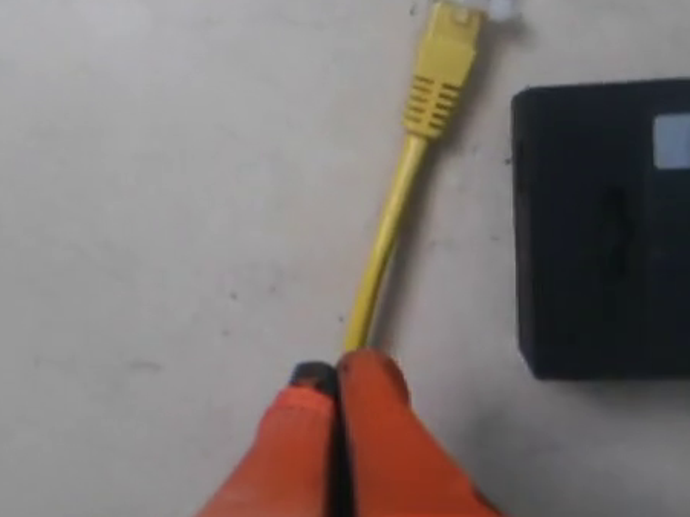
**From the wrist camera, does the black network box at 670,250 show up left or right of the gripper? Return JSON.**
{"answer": "right"}

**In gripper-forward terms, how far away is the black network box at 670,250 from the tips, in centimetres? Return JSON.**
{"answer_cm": 2.1}

